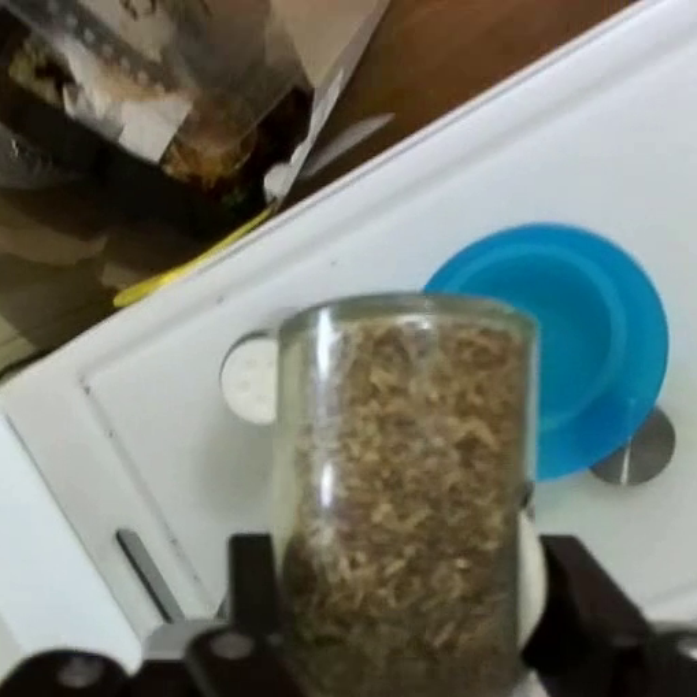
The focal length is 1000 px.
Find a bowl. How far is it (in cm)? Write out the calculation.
Location: (544, 269)
Edge pixels: (505, 231), (629, 437)
Span in pixels = √((629 - 505)² + (437 - 231)²) = 240 px
Physical span ≈ 11.5 cm
Depth = focal length × physical span / span in pixels = 1000 × 11.5 / 240 = 47.9 cm
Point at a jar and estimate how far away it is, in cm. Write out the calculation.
Location: (404, 415)
Edge pixels: (277, 546), (518, 551)
Span in pixels = √((518 - 277)² + (551 - 546)²) = 241 px
Physical span ≈ 3.8 cm
Depth = focal length × physical span / span in pixels = 1000 × 3.8 / 241 = 15.8 cm
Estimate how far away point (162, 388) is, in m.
0.57
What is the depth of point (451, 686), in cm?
15.5
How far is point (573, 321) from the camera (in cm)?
49.6
